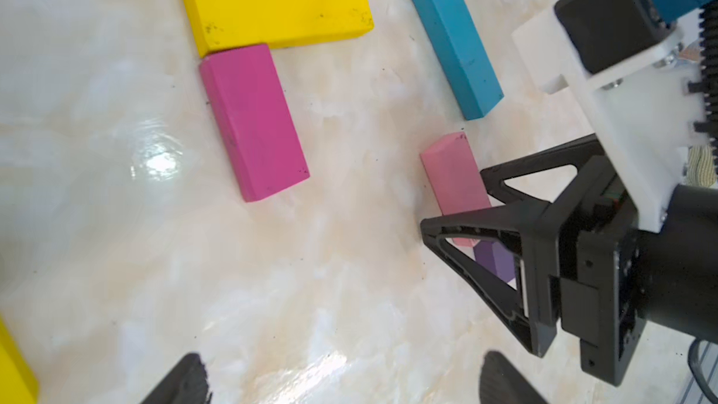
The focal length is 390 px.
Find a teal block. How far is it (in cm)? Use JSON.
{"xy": [455, 42], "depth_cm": 24.3}
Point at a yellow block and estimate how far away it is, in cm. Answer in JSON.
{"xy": [275, 4], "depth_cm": 17.6}
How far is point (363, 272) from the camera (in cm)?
20.7
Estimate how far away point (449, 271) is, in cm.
24.2
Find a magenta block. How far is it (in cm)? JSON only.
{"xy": [254, 122], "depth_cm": 16.6}
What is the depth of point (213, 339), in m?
0.163
